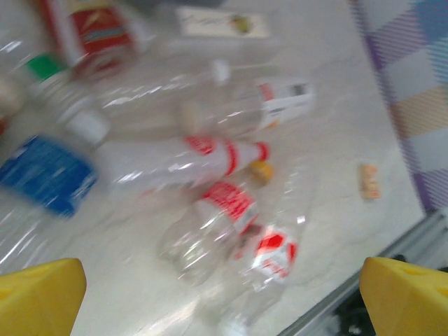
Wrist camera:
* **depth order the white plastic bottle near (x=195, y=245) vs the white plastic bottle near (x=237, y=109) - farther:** the white plastic bottle near (x=237, y=109)
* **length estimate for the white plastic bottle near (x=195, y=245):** 15.7 centimeters
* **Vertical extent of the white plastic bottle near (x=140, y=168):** 5.6 centimeters
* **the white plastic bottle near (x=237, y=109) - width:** 5.8 centimeters
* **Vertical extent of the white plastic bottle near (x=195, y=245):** 6.1 centimeters
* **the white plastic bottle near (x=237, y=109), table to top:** 6.8 centimeters
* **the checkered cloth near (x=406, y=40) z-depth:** 59.6 centimeters
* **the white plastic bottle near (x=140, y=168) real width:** 5.1 centimeters
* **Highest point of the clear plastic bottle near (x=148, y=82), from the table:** 4.4 centimeters
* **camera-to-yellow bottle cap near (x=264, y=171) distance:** 32.8 centimeters
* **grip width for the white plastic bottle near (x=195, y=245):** 5.6 centimeters
